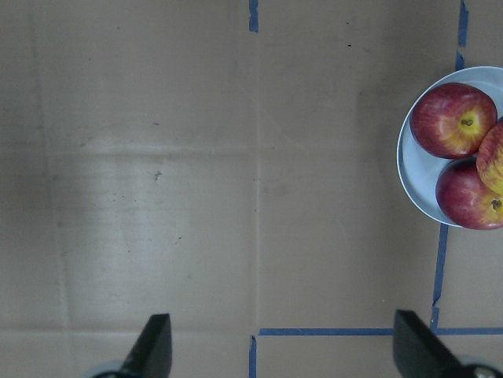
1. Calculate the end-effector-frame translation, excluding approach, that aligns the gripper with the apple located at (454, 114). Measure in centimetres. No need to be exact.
18 right; 11 up
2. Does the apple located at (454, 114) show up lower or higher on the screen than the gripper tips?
higher
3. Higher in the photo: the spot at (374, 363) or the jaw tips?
the jaw tips
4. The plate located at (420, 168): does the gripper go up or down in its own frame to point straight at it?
up
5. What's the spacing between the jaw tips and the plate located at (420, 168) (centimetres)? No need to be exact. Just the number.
33
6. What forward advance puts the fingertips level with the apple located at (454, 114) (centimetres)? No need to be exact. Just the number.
21
